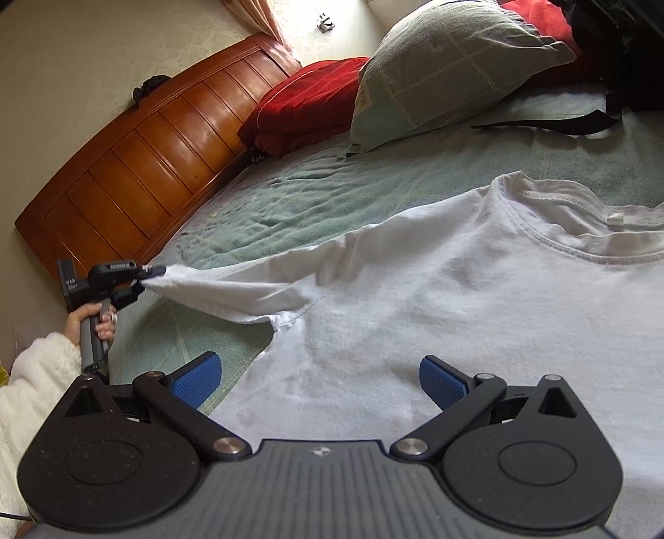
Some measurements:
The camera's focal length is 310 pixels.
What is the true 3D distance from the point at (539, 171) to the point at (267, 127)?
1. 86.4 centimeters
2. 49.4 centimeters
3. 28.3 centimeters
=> 1.
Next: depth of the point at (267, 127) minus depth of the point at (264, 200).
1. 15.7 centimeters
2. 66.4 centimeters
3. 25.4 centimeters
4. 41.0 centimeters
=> 3.
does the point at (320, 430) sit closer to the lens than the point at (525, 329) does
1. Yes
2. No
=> 2.
